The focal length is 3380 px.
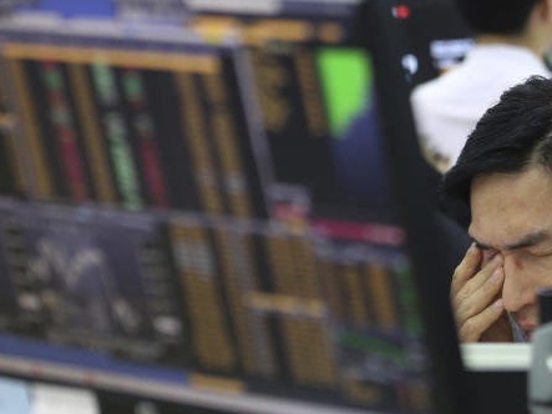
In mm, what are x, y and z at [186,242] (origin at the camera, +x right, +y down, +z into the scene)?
(-55, 22, 2080)

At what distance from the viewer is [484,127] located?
3.99 m

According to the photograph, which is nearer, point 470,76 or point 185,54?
point 185,54

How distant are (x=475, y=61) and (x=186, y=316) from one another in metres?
4.36

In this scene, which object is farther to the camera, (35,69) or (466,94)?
(466,94)

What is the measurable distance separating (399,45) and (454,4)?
16.8 ft

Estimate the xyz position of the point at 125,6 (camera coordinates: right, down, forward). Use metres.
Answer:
(-0.09, -0.12, 2.03)

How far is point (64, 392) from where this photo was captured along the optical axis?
2.30 metres

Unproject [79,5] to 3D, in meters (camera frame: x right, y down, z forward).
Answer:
(-0.12, -0.12, 2.07)

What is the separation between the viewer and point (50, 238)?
2197 millimetres

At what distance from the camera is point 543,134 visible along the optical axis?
154 inches

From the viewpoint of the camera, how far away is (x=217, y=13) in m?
1.95

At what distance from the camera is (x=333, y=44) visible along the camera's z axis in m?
1.89

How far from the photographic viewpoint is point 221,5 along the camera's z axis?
195 cm

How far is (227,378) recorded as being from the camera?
213 centimetres

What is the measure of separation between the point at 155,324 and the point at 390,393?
22 centimetres

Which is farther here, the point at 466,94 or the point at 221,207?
the point at 466,94

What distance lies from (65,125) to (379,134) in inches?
11.7

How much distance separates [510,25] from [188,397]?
4344mm

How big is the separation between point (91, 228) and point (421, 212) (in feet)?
1.00

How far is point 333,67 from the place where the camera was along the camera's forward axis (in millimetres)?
1896
